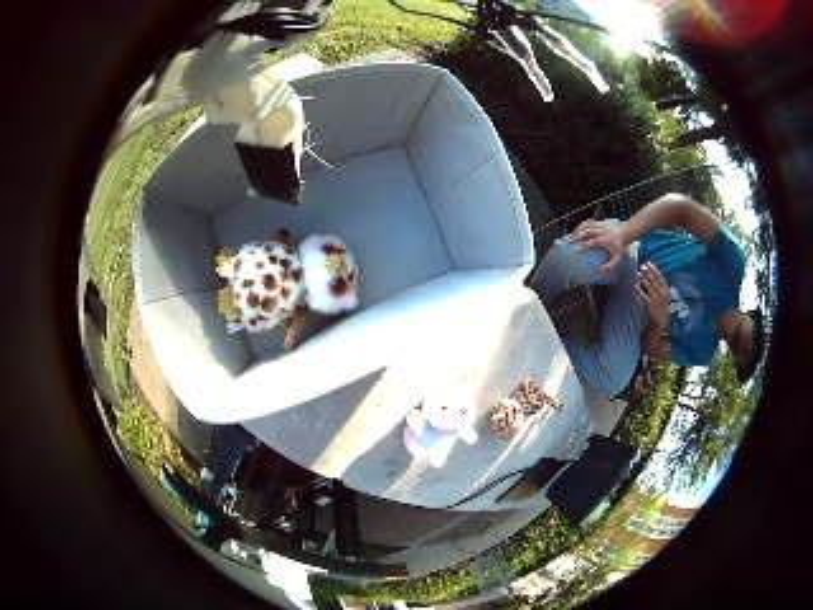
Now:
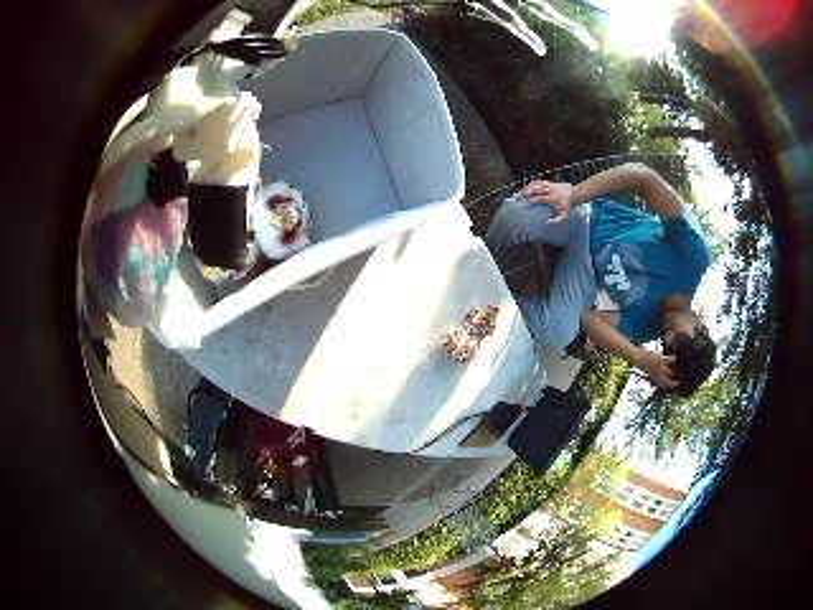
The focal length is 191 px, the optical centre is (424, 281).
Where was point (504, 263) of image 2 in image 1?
[550, 305]
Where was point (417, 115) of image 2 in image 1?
[472, 166]
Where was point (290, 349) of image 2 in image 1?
[330, 410]
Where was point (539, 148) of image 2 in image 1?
[573, 179]
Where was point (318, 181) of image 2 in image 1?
[364, 240]
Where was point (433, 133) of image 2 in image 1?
[492, 187]
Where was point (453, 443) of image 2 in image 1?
[491, 498]
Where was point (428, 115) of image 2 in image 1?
[484, 166]
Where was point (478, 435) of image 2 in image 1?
[517, 490]
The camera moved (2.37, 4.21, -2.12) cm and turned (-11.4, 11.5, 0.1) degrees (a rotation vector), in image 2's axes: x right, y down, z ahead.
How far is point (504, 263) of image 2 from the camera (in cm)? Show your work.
Same point in image 1: (550, 305)
Lens distortion: too large to triangulate
Estimated depth ≈ 121.0 cm
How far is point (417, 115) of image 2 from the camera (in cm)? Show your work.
Same point in image 1: (472, 166)
Lens distortion: too large to triangulate
Estimated depth ≈ 17.8 cm
